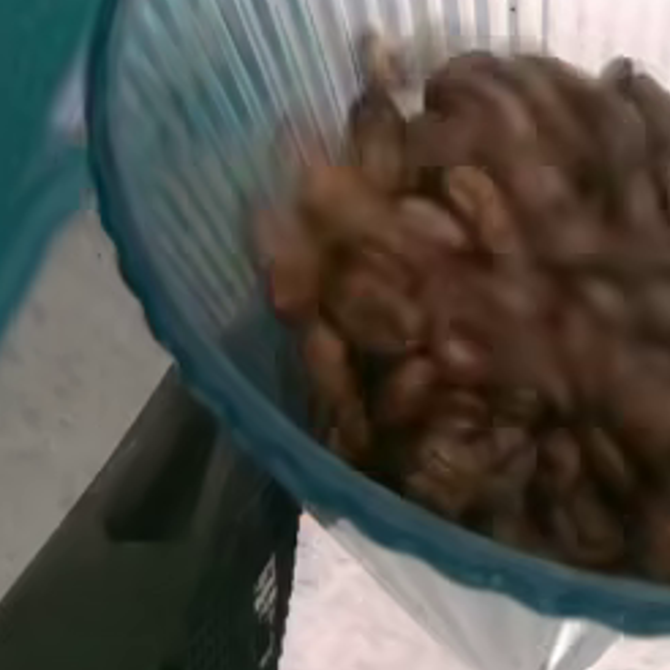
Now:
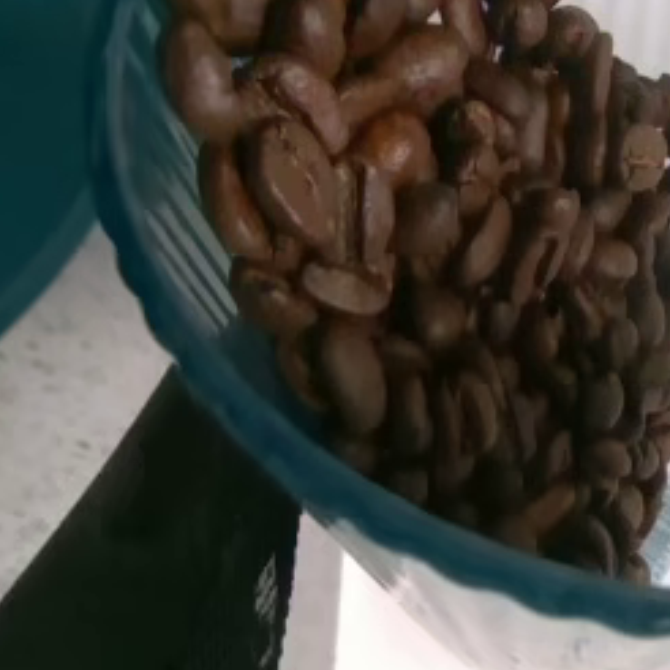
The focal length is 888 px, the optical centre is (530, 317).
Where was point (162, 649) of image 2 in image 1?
on the gripper
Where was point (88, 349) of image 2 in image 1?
hidden
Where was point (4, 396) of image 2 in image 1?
hidden
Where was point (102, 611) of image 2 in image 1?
on the gripper
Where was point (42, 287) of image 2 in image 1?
out of view
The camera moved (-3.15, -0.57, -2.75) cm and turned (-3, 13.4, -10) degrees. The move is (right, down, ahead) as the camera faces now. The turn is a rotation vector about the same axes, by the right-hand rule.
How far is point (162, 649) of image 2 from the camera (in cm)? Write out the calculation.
In image 1: it moves with the camera, so can't triangulate
Depth by eye ≈ 6.9 cm
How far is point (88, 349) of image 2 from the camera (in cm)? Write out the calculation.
In image 1: hidden, so can't triangulate
Depth by eye ≈ 24.6 cm
